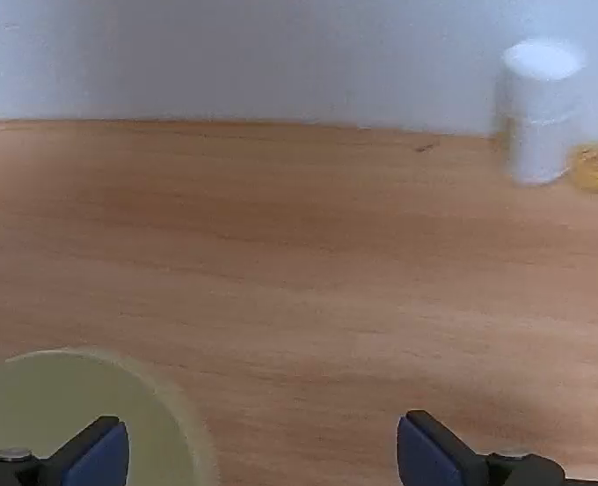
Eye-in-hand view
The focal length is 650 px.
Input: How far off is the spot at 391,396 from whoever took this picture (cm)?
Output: 26.6 cm
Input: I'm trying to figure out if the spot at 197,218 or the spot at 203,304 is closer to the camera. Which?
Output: the spot at 203,304
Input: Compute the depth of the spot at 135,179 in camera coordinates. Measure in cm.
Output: 39.9 cm
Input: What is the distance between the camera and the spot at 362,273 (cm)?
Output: 31.7 cm
